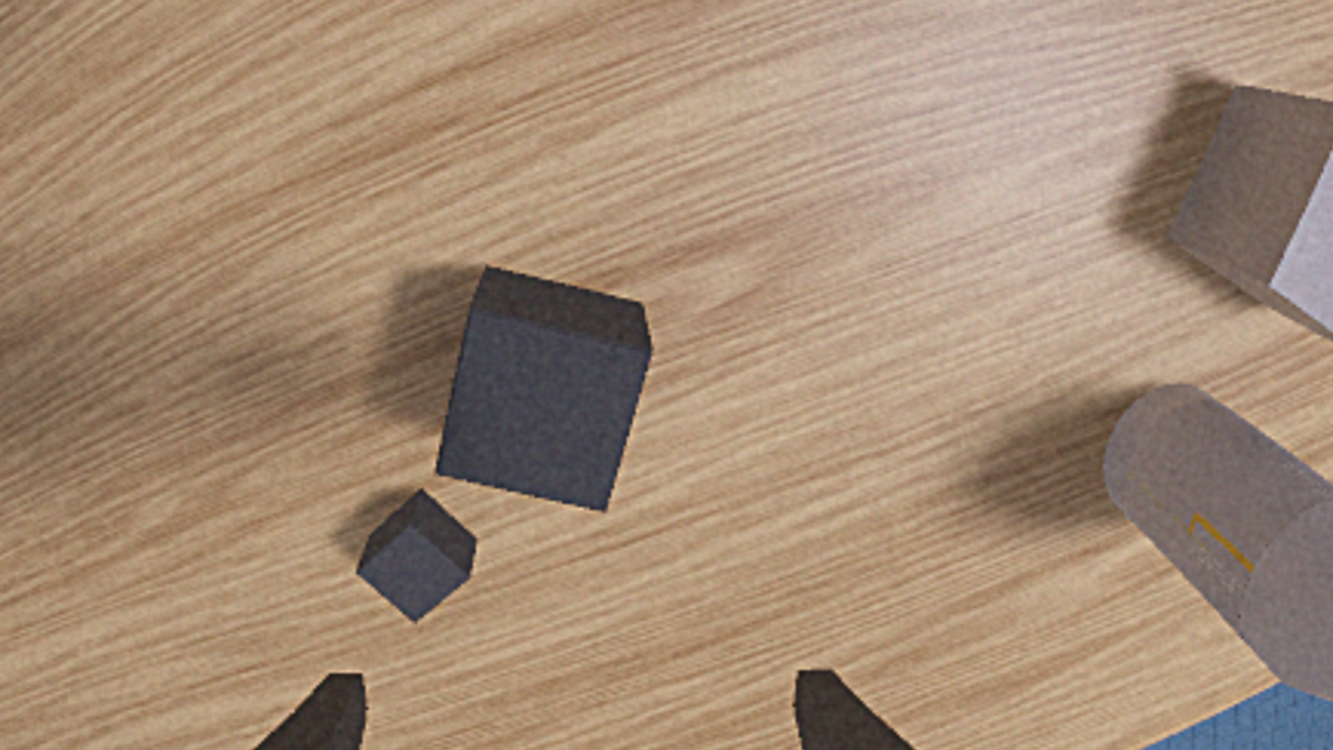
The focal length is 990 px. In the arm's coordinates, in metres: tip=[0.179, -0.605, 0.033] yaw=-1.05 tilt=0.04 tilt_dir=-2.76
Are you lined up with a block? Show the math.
Block: pixel (545, 388)
Going straight down, the gripper lands at: (580, 418)
Gap right in the image ≈ -0.007 m
Gap up in the image ≈ 0.008 m
Image right, in the arm's axes = (cos(yaw), sin(yaw)) = (cos(-1.05), sin(-1.05)) = (0.498, -0.867)
Image up, in the arm's axes = (-sin(yaw), cos(yaw)) = (0.867, 0.498)
Move = gap right * image right + gap up * image up = -0.007 * (0.498, -0.867) + 0.008 * (0.867, 0.498) = (0.003, 0.010) m
New position = tip + move = (0.179, -0.605) + (0.003, 0.010) = (0.182, -0.595) m
Distance to move = sqrt(0.003^2 + 0.010^2) = 0.010 m
Lined up (within 0.02 m)? 0.010 < 0.02, so yes
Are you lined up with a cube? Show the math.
Cube: pixel (419, 557)
Going straight down, the gripper lands at: (580, 418)
Gap right in the image ≈ -0.044 m
Gap up in the image ≈ -0.049 m
Image right, in the arm's axes = (cos(yaw), sin(yaw)) = (cos(-1.05), sin(-1.05)) = (0.498, -0.867)
Image up, in the arm's axes = (-sin(yaw), cos(yaw)) = (0.867, 0.498)
Move = gap right * image right + gap up * image up = -0.044 * (0.498, -0.867) + (-0.049) * (0.867, 0.498) = (-0.064, 0.014) m
New position = tip + move = (0.179, -0.605) + (-0.064, 0.014) = (0.115, -0.591) m
Distance to move = sqrt((-0.064)^2 + 0.014^2) = 0.066 m
Lined up (within 0.02 m)? 0.066 >= 0.02, so no
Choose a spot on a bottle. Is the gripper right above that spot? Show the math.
Bottle: pixel (1291, 567)
Going straight down, the gripper lands at: (580, 418)
Gap right in the image ≈ 0.167 m
Gap up in the image ≈ -0.019 m
Image right, in the arm's axes = (cos(yaw), sin(yaw)) = (cos(-1.05), sin(-1.05)) = (0.498, -0.867)
Image up, in the arm's axes = (-sin(yaw), cos(yaw)) = (0.867, 0.498)
Move = gap right * image right + gap up * image up = 0.167 * (0.498, -0.867) + (-0.019) * (0.867, 0.498) = (0.067, -0.154) m
New position = tip + move = (0.179, -0.605) + (0.067, -0.154) = (0.246, -0.759) m
Distance to move = sqrt(0.067^2 + (-0.154)^2) = 0.168 m
Lined up (within 0.02 m)? 0.168 >= 0.02, so no
